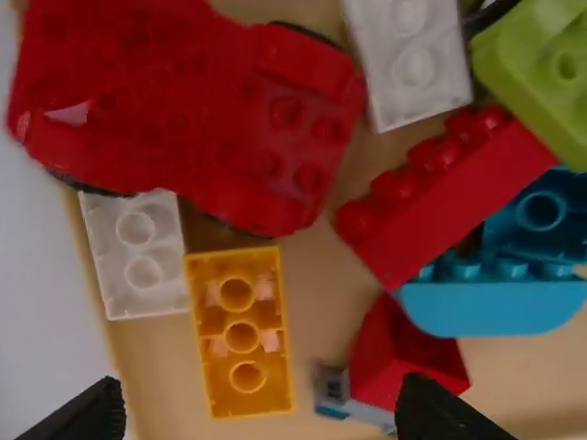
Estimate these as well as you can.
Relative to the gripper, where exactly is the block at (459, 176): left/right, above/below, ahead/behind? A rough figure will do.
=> Right 0.06 metres / up 0.04 metres / forward 0.05 metres
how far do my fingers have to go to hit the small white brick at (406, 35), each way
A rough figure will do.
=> Right 0.04 metres / up 0.08 metres / forward 0.07 metres
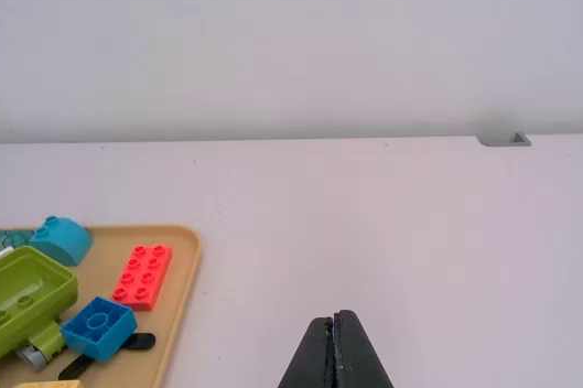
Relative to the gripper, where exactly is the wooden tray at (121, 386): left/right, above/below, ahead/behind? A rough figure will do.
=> Left 0.14 metres / down 0.17 metres / forward 0.12 metres
